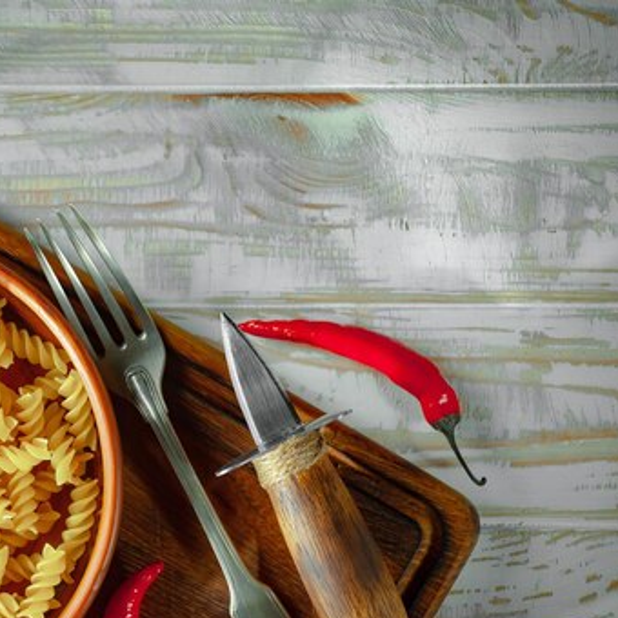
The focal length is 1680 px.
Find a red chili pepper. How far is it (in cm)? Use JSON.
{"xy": [380, 362], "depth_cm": 64.0}
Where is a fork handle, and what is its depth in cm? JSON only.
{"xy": [246, 593], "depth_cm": 61.0}
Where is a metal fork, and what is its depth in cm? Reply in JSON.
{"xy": [144, 389], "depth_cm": 61.5}
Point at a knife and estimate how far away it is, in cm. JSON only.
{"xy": [320, 524], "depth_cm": 58.0}
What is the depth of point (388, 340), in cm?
64.6
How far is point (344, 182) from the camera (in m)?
0.659
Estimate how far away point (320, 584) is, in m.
0.583
